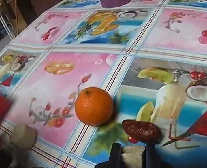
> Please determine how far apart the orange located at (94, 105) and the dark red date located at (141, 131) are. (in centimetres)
approx. 4.2 cm
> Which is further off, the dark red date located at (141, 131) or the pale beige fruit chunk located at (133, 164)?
the dark red date
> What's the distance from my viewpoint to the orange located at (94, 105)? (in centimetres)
approx. 13.9 cm
